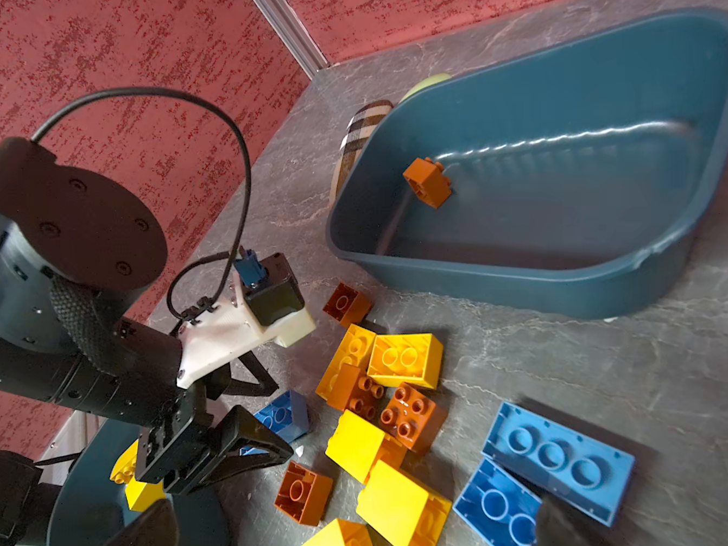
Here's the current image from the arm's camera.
(1) Filling the blank in 'the yellow brick @ (400, 507) is to the ___ of the blue lego @ (559, 459)', which word makes it true, left or right?
Solution: left
(2) From the camera's view, to catch the yellow brick @ (400, 507) before it topples sideways into the blue lego @ (559, 459), put the support on its left or right side?
Solution: right
